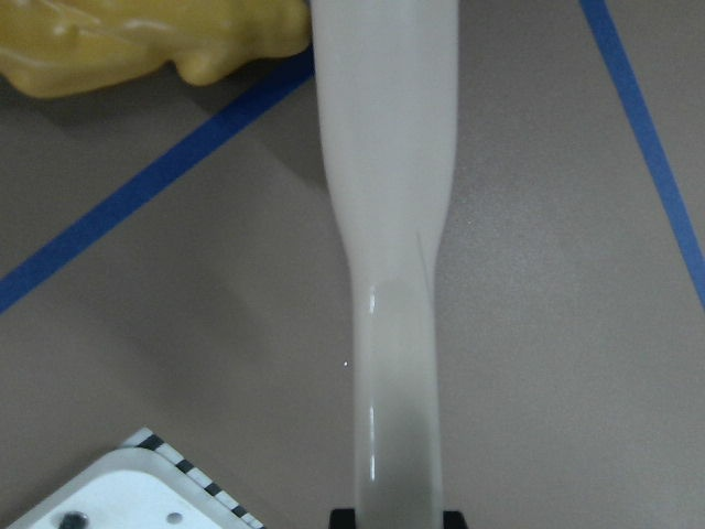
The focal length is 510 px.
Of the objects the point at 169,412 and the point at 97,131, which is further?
the point at 169,412

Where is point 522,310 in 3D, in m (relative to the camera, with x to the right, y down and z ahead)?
(0.082, 0.023, 0.247)

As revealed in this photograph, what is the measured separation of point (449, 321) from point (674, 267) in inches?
4.78

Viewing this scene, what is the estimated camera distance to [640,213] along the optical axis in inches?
9.56

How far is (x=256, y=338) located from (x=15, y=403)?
0.10 metres

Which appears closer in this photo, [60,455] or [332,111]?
[332,111]

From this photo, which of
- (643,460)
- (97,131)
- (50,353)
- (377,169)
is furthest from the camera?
(643,460)

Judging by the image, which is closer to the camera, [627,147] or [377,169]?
[377,169]

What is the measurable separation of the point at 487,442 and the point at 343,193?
0.20m

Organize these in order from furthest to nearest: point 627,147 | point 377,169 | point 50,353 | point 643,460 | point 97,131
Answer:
point 643,460
point 627,147
point 50,353
point 97,131
point 377,169

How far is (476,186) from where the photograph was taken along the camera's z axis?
0.22 m

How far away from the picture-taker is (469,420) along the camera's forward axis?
0.861 feet

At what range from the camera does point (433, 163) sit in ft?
0.41

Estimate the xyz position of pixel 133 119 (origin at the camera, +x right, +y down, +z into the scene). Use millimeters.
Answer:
(-80, -52, 184)

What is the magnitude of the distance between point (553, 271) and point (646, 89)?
0.292 feet

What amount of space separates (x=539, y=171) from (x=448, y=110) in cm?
11.2

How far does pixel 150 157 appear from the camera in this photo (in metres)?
0.19

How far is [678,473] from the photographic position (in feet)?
1.02

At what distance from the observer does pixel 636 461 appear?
0.30 meters

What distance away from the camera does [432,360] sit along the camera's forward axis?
0.13 m

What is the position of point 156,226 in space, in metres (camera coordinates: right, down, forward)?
(-0.077, -0.014, 0.199)

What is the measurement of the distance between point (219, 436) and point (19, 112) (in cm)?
15.5

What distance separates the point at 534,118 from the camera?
0.22m
